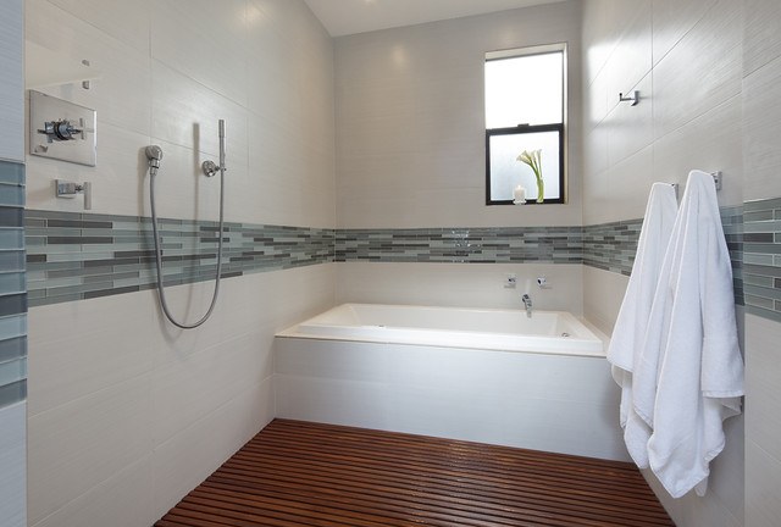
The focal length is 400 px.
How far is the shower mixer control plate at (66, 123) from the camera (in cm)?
121.7
